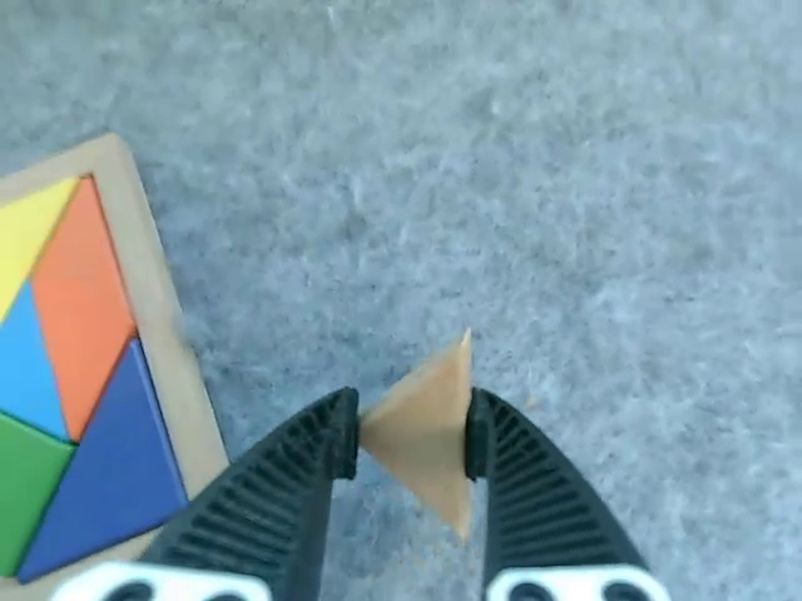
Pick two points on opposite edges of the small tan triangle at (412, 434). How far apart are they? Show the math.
Real size ≈ 2.3 cm
Opposite edges: (360, 434), (464, 435)
Size in the image = √((464 - 360)² + (435 - 434)²) = 104 px
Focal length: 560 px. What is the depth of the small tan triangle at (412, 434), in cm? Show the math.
Depth = focal length × real size / size in the image = 560 × 2.3 / 104 = 12.4 cm
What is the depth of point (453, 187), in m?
0.16
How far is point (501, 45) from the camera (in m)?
0.17
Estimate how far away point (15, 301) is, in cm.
15.8
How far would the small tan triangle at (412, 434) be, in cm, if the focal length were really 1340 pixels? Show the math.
Depth = focal length × real size / size in the image = 1340 × 2.3 / 104 = 29.6 cm
